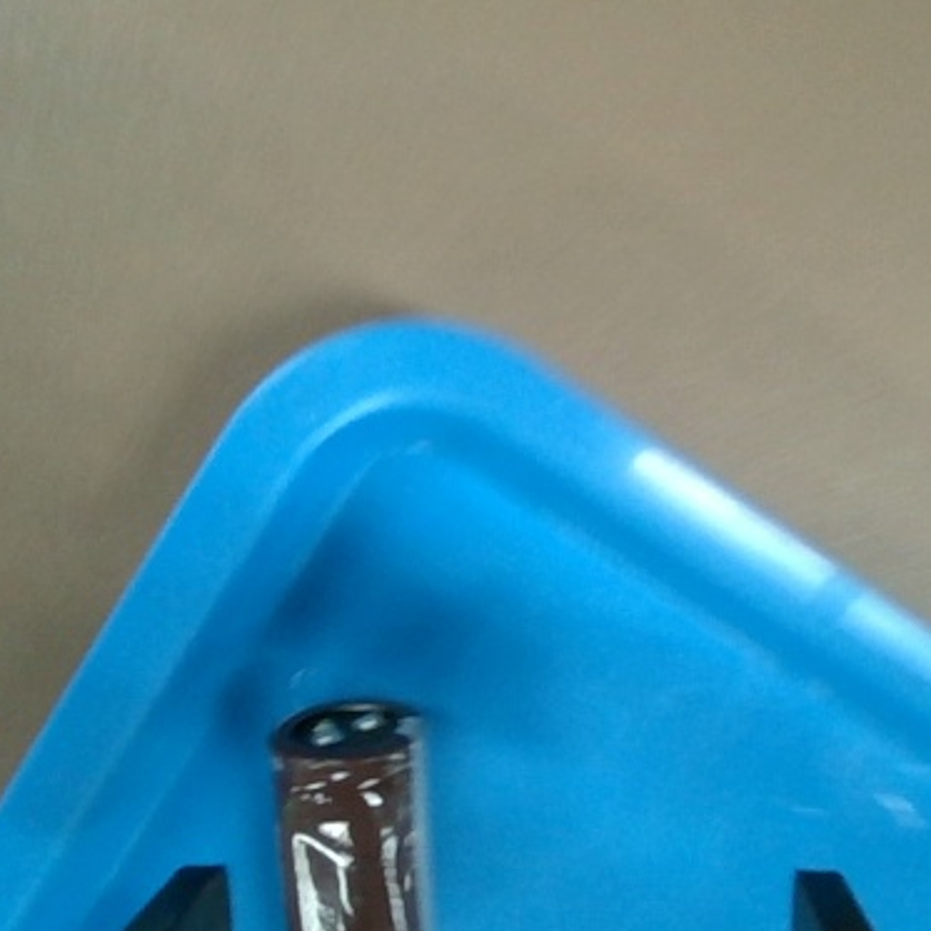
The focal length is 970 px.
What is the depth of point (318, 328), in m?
0.185
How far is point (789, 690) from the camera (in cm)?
21.4
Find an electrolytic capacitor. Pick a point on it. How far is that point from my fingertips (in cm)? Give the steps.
Where the fingertips would meet: at (511, 925), depth ~ 16.4 cm
Electrolytic capacitor: at (358, 872), depth ~ 16.6 cm
Forward = object depth - fingertip depth = 16.6 - 16.4 = 0.2 cm
Right of the fingertips ~ -2.6 cm
Down from the fingertips ~ -0.8 cm
Total distance = sqrt(forward**2 + right**2 + down**2) = sqrt(0.2**2 + (-2.6)**2 + (-0.8)**2) = 2.7 cm
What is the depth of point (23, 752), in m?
0.194
